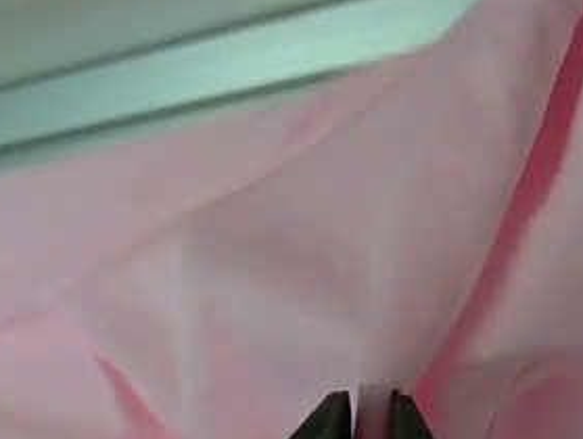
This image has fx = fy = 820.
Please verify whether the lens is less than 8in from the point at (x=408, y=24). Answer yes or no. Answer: No
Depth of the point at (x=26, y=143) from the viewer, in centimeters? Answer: 32.0cm
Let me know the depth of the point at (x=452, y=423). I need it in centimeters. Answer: 18.5cm
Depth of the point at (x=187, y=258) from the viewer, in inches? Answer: 9.3in
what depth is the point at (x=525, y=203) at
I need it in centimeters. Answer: 18.7cm
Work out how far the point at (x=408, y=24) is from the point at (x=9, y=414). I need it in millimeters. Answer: 188mm
